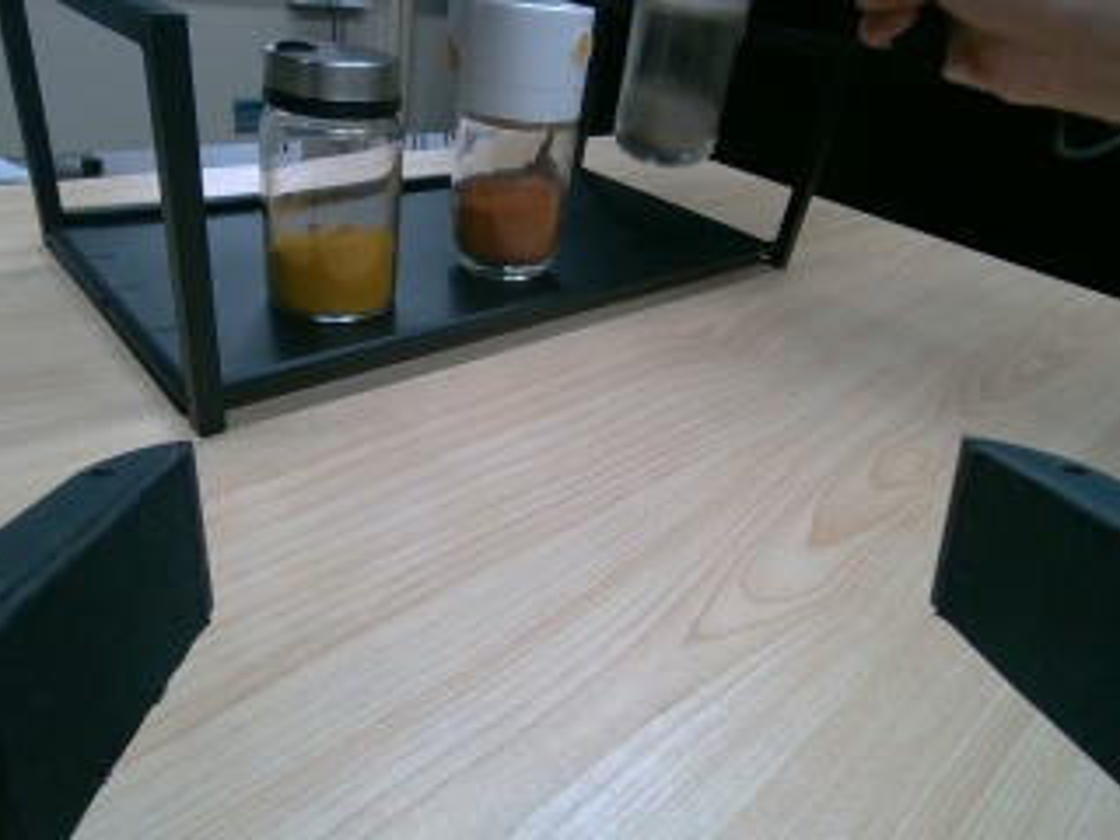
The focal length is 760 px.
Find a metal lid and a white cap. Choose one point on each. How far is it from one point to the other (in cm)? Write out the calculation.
Metal lid: at (316, 75), depth ~ 32.0 cm
White cap: at (530, 43), depth ~ 38.6 cm
Gap in the image plane ~ 10.4 cm
Depth gap = 38.6 - 32.0 = 6.6 cm
Distance = sqrt(gap in the image plane**2 + depth gap**2) = sqrt(10.4**2 + 6.6**2) = 12.3 cm
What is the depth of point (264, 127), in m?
0.346
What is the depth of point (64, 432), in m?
0.294
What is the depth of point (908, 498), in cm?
33.3
